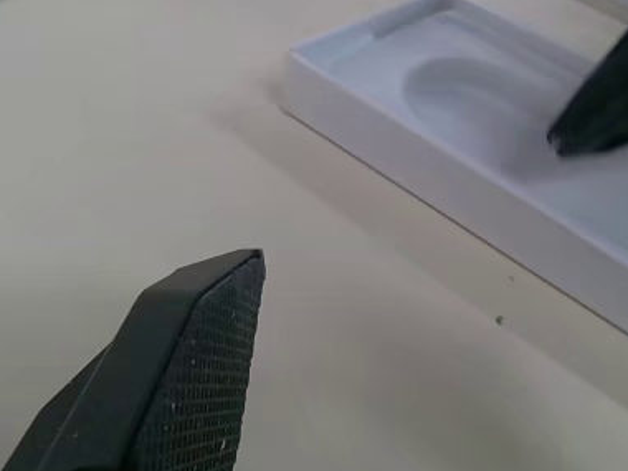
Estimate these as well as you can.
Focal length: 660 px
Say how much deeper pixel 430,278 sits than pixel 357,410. 3.5 centimeters
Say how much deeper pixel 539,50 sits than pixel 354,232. 6.4 centimeters
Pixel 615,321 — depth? 15.7 centimeters
